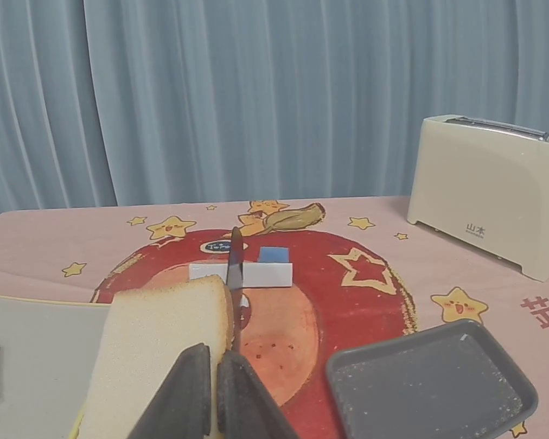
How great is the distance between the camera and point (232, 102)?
914mm

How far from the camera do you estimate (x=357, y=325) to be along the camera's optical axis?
0.262 meters

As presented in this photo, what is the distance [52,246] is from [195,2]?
85.7cm

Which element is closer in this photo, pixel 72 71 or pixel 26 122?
pixel 72 71

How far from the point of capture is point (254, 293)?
12.01 inches

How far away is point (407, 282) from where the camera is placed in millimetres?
315

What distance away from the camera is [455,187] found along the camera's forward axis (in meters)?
0.361

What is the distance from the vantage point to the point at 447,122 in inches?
14.13

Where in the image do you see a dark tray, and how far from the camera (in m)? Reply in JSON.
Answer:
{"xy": [428, 394], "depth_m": 0.188}

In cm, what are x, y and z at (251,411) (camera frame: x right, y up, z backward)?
(-0.4, -4.9, -6.4)

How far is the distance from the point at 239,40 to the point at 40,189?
1.088 metres

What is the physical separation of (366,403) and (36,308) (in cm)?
35.9

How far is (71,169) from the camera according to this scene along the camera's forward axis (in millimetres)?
968

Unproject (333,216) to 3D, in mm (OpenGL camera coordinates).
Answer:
(98, 5, -472)

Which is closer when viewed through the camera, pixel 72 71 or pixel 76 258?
pixel 76 258

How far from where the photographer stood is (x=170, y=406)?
0.195 feet

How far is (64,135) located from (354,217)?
1.106 meters

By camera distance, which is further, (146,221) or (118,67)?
(118,67)
